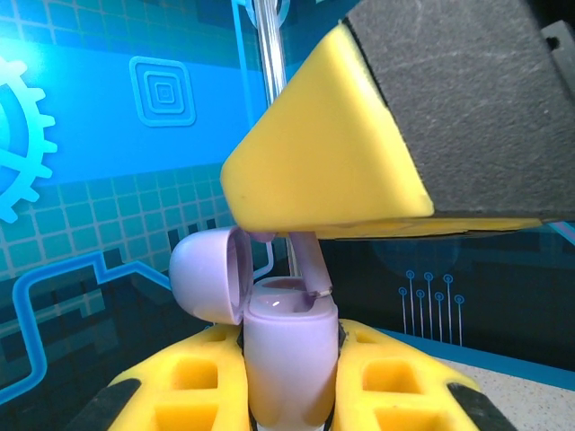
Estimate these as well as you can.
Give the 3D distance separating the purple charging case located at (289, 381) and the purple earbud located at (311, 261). About 2.4 cm.
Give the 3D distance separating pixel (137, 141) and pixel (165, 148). About 5.3 cm.
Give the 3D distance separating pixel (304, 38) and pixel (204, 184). About 38.3 cm.
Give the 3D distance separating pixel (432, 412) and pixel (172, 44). About 70.0 cm.
